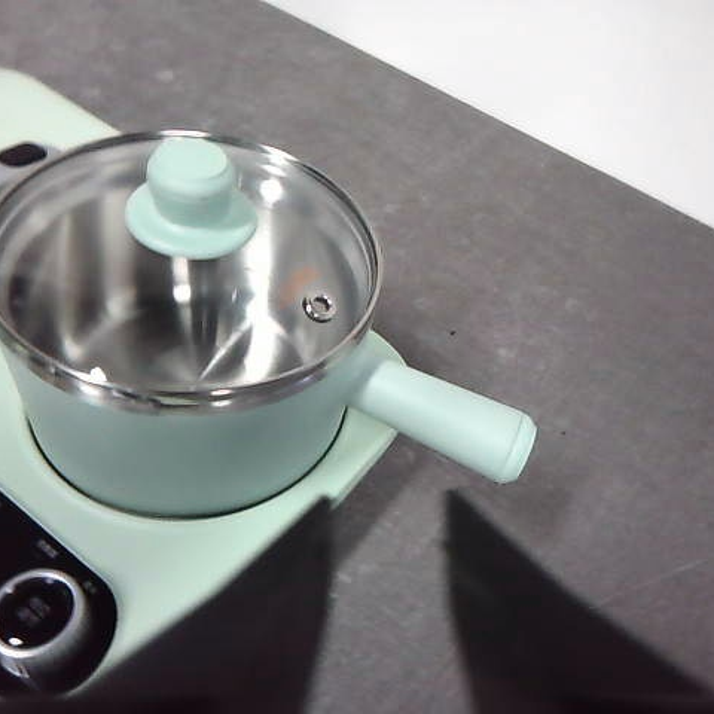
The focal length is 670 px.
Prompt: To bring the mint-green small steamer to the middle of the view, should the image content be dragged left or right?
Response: right

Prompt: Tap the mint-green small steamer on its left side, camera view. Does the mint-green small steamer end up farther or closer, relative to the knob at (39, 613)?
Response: farther

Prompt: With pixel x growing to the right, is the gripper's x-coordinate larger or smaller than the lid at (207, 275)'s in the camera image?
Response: larger

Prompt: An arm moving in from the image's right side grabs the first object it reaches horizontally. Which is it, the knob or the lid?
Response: the lid

